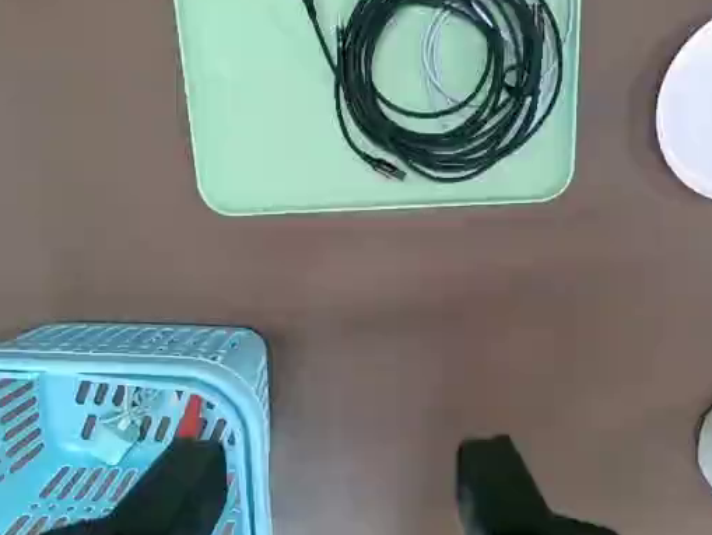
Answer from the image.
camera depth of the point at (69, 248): 59.1 centimetres
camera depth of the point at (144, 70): 54.2 centimetres
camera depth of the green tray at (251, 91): 54.0 centimetres
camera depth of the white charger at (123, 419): 61.5 centimetres
